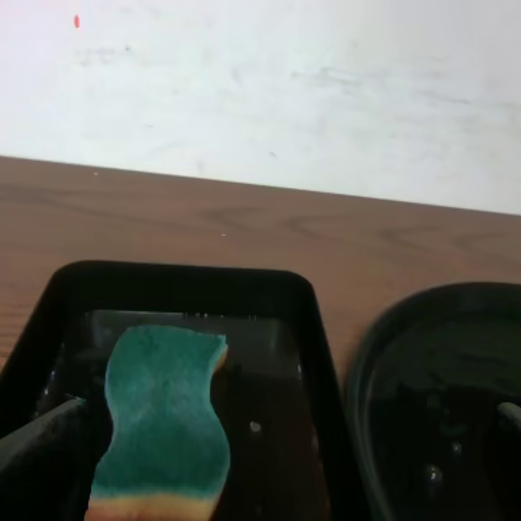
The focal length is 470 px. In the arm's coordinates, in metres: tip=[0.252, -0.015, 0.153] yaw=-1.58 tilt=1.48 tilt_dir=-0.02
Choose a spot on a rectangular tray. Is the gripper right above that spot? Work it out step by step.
Rectangular tray: at (293, 479)
Spot straight below the gripper: below the image
Gap right in the image ~ 0.026 m
Gap up in the image ~ 0.097 m
Image right, in the arm's axes = (cos(yaw), sin(yaw)) = (cos(-1.58), sin(-1.58)) = (-0.009, -1.000)
Image up, in the arm's axes = (-sin(yaw), cos(yaw)) = (1.000, -0.009)
Move = gap right * image right + gap up * image up = 0.026 * (-0.009, -1.000) + 0.097 * (1.000, -0.009) = (0.097, -0.027) m
Goal = tip + move = (0.252, -0.015) + (0.097, -0.027) = (0.349, -0.042) m
Distance to move = sqrt(0.097**2 + (-0.027)**2) = 0.101 m
Lined up (within 0.02 m)? 0.101 >= 0.02, so no
